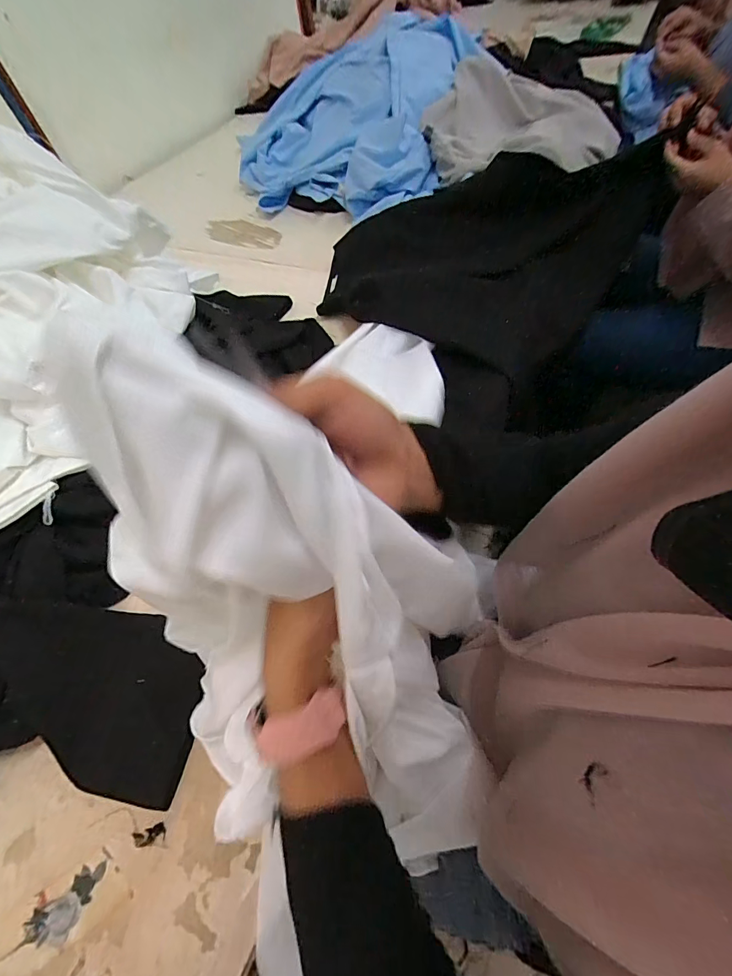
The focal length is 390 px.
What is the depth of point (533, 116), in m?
0.738
